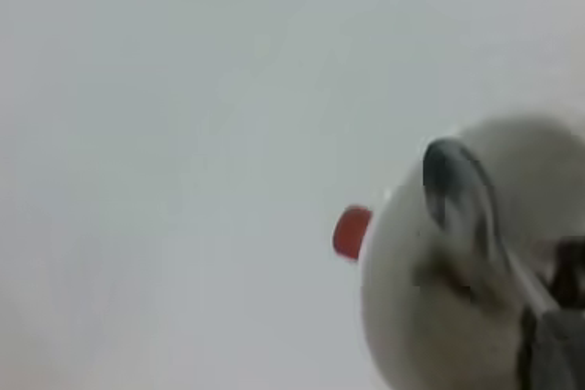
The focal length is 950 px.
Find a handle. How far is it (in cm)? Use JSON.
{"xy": [351, 228], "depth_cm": 36.7}
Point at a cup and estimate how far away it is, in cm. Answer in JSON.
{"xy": [571, 184], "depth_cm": 22.0}
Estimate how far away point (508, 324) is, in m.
0.237
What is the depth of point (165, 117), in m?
0.492
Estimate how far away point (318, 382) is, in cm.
36.0
